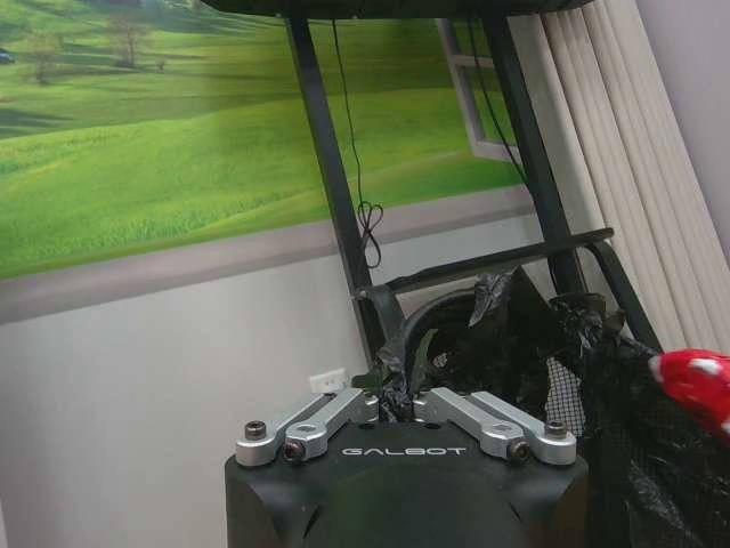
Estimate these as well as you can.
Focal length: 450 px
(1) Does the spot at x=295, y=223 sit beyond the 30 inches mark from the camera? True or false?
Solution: true
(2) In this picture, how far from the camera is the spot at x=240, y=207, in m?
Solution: 1.007 meters
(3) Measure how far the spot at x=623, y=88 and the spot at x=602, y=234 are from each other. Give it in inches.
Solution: 20.5 inches
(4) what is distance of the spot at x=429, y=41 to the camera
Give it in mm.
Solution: 1200 millimeters
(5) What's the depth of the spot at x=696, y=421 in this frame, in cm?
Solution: 26.0 centimeters
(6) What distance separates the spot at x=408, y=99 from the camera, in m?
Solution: 1.160 meters
